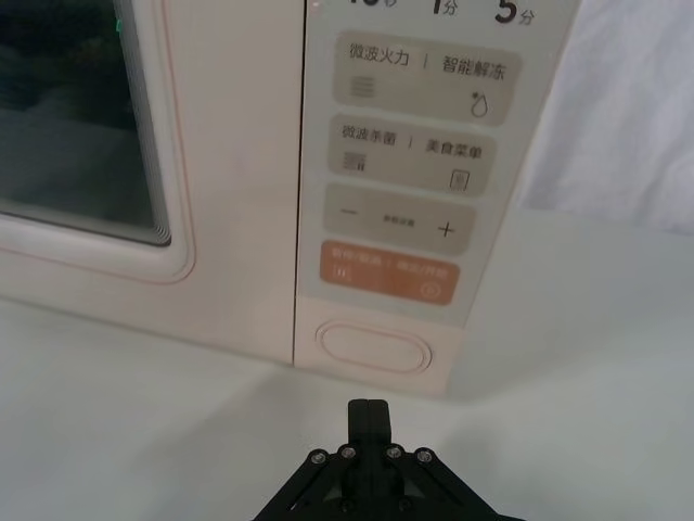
1. What is the true 3D distance from point column 407, row 77 to the button seen at column 373, row 348?
12.6 cm
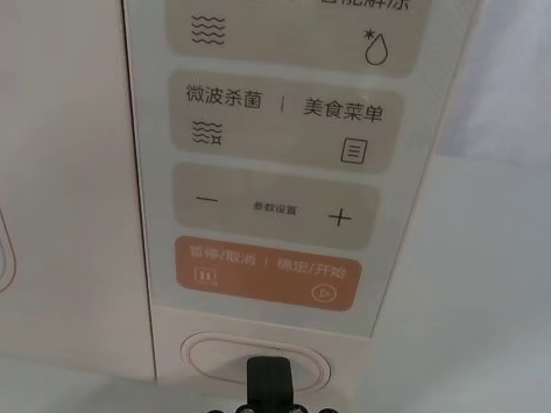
2. What is the true 3D distance from point column 221, row 286 to the button seen at column 244, row 356?
3.6 cm
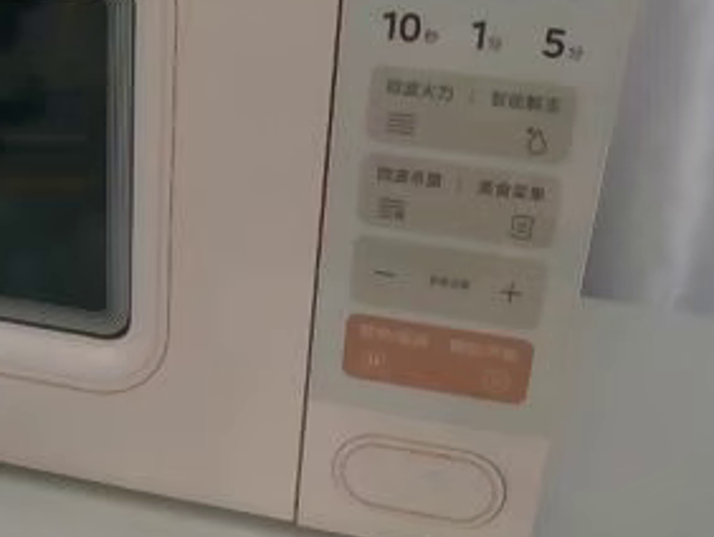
3. What is the true 3D distance from point column 657, row 368 to the wide pill-shaped button seen at column 424, row 477?
22.9 cm
